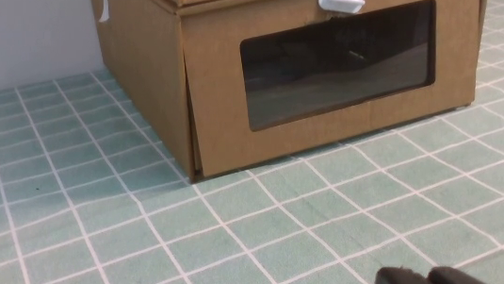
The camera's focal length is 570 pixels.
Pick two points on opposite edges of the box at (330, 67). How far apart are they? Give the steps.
True span ≈ 39.4 cm
Edges: (107, 67), (476, 67)
Apparent span = 476 − 107 = 369 px
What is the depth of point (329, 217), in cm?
41.5
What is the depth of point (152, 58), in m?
0.49
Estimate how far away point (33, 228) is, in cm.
43.8
